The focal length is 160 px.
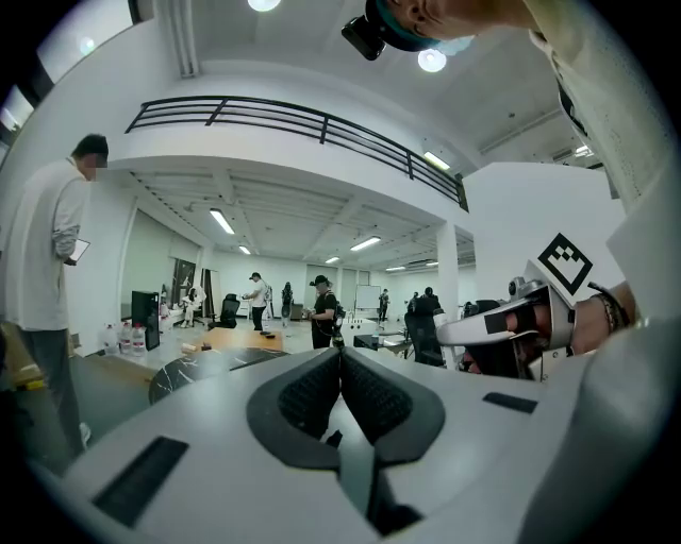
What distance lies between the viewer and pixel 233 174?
1832 mm

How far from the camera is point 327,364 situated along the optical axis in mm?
90

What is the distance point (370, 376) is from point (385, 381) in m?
0.012

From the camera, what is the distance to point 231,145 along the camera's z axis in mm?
1219

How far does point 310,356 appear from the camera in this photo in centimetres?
8.8

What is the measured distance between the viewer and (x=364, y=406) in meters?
0.077

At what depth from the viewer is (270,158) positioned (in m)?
1.422

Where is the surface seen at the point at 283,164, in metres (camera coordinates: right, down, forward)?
(-0.615, -1.140, 1.485)

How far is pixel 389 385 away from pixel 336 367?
0.145 feet

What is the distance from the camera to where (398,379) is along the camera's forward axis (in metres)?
0.065

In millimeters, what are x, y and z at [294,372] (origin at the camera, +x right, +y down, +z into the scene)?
(-23, 51, 71)

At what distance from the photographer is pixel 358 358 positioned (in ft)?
0.300

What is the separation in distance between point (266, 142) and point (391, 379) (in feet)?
6.924

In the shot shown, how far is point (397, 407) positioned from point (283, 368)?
0.193 ft

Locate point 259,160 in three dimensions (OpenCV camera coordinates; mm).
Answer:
(-856, -1146, 1382)

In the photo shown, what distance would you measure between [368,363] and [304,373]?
3.6cm

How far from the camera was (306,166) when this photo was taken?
1591mm
